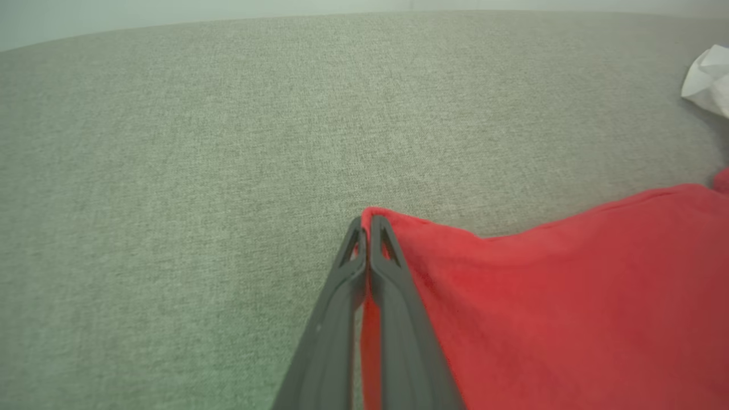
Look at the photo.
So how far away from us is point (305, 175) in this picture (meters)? Roughly 0.146 meters.
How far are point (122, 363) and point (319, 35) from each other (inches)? approx 9.4 inches
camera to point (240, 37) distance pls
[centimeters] Close to 20.8 centimeters.
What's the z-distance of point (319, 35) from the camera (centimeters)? Estimated at 21.5 centimeters.
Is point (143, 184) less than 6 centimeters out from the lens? no
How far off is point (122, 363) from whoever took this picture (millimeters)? I'd estimate 102 millimeters.
